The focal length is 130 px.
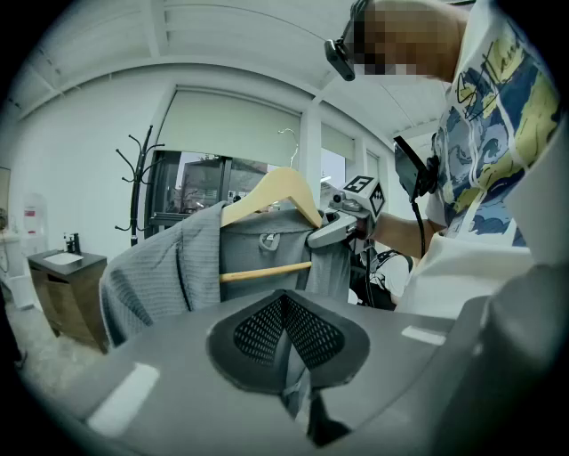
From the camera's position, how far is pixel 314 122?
1309 millimetres

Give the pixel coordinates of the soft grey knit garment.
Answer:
(179, 267)

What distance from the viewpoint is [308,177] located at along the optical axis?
4.313 feet

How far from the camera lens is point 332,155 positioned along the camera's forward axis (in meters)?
1.755

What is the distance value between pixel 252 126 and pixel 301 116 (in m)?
0.649

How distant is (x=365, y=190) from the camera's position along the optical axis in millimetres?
235

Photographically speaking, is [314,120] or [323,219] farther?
[314,120]

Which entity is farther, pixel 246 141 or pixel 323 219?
pixel 246 141

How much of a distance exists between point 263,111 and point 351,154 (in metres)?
1.334

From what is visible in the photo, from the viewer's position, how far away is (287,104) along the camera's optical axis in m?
1.254

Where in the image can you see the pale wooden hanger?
(271, 191)

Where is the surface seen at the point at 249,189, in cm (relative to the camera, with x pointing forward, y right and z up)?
(133.9, -37.0, 38.7)

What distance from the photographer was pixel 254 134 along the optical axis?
1200 millimetres

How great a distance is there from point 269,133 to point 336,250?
1459 millimetres

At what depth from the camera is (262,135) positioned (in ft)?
4.048

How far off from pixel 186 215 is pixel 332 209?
134.0 centimetres

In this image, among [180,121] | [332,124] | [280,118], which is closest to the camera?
[180,121]

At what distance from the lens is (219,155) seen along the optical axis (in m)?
1.105

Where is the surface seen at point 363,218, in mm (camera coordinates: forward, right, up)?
(235, 149, 15)
